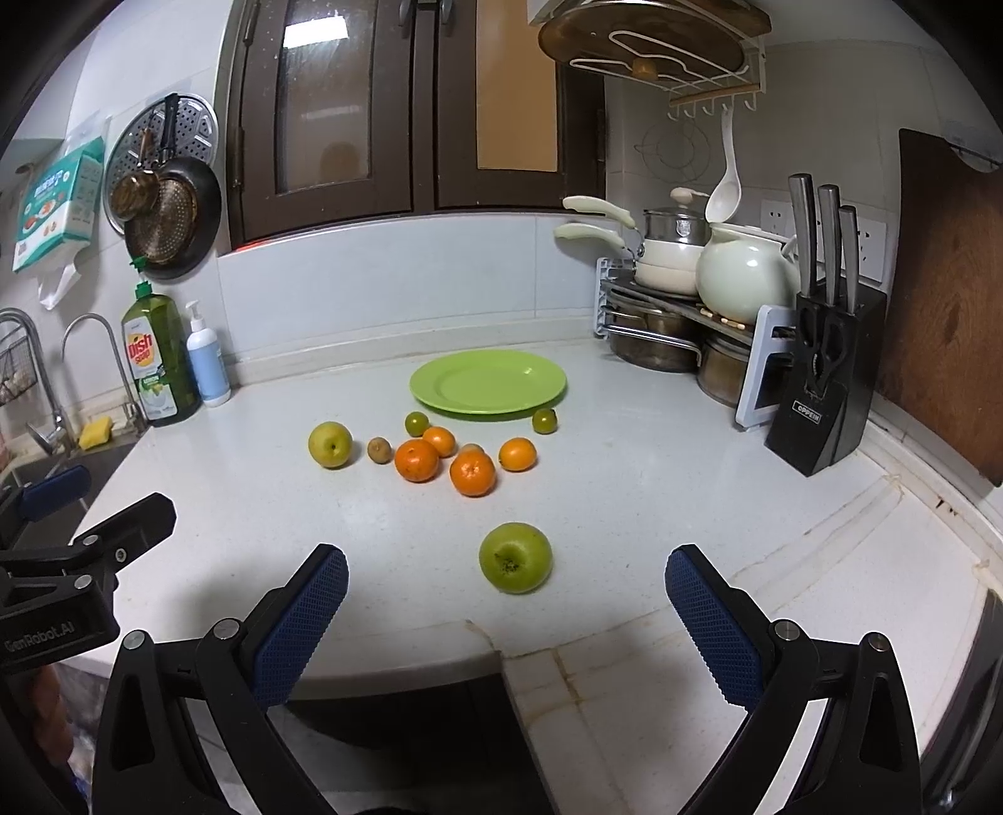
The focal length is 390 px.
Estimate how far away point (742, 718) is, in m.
0.16
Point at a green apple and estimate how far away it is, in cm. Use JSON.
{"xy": [514, 557], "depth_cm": 24.4}
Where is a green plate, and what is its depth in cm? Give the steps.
Location: (488, 383)
Edge pixels: (409, 384), (568, 384)
Size in the image = 568 − 409 = 159 px
Actual size ≈ 22.1 cm
Depth = focal length × actual size / size in the image = 390 × 22.1 / 159 = 54.2 cm
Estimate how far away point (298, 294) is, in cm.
58.0
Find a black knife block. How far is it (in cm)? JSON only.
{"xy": [824, 389], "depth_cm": 32.3}
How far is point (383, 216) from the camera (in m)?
0.62
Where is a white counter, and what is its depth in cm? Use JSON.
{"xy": [627, 452], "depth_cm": 41.6}
